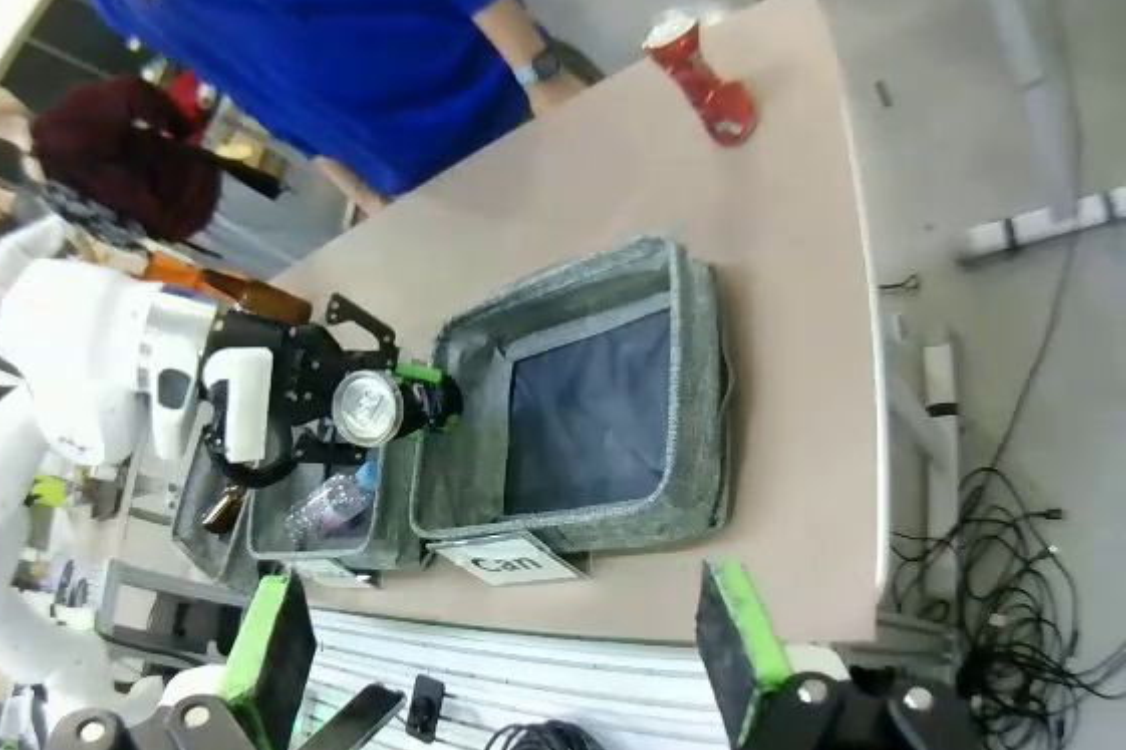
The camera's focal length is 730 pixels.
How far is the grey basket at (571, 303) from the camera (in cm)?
59.8
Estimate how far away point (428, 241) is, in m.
0.957
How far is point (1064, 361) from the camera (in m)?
1.014
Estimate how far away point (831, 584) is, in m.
0.426
